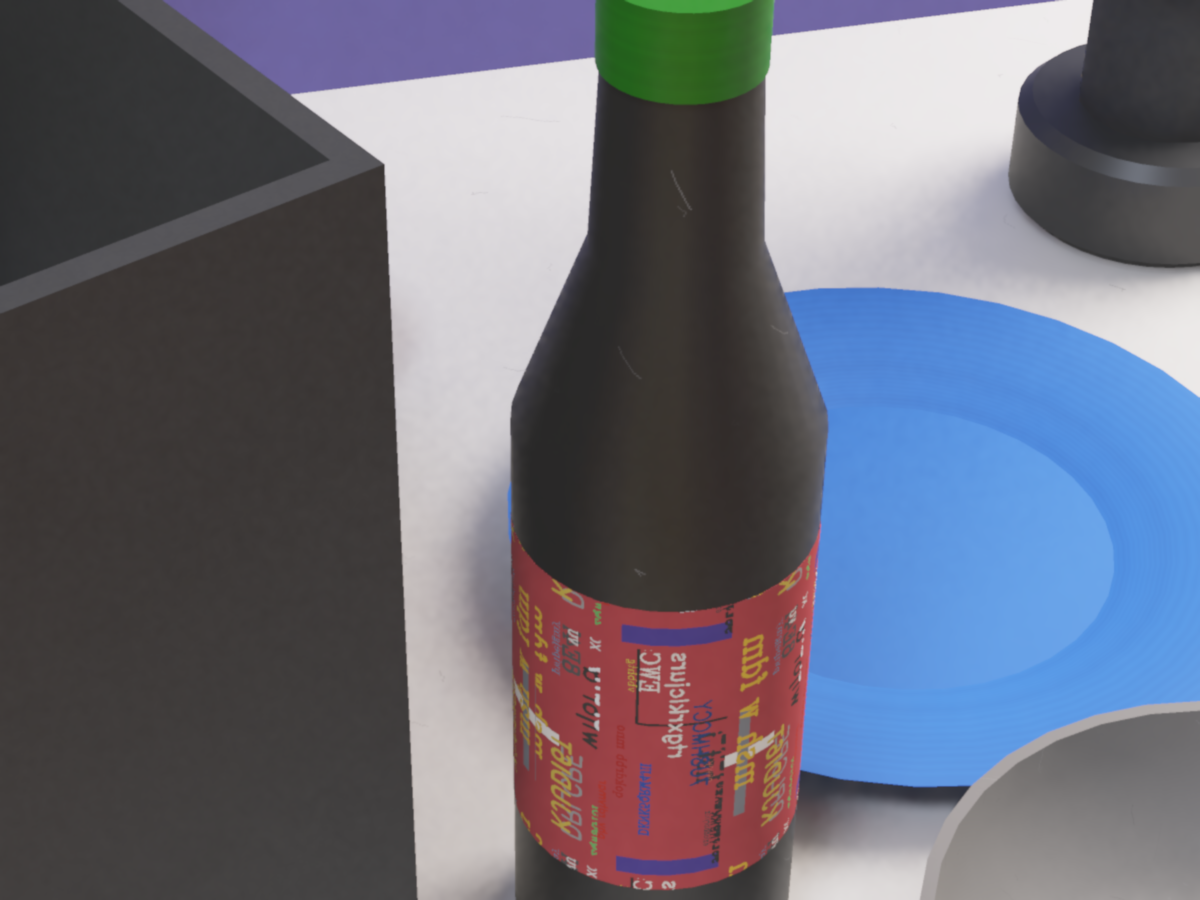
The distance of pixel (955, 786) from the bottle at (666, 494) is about 17 centimeters.
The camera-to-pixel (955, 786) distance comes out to 60 centimeters.
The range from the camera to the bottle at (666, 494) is 46 centimeters.
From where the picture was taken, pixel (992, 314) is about 73 centimeters away.
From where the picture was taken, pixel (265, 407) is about 41 centimeters away.
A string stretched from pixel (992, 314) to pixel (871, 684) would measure 15 centimeters.
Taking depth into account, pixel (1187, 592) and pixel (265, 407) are 31 centimeters apart.
